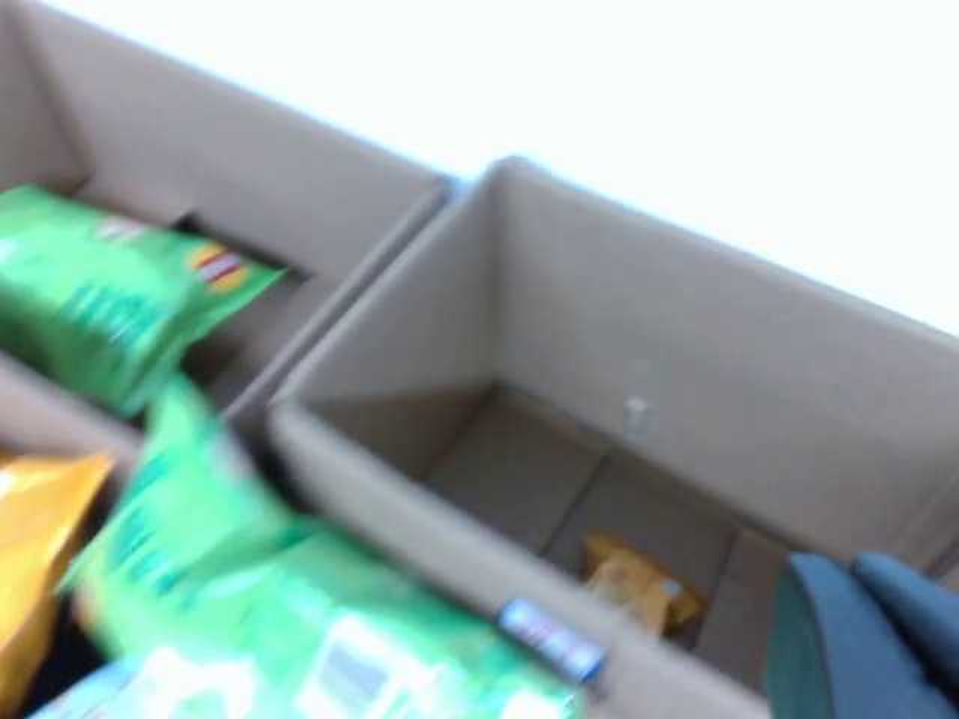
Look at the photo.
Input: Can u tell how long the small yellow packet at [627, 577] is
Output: 6.4 centimetres
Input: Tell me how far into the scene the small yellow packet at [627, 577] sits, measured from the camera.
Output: 49.6 centimetres
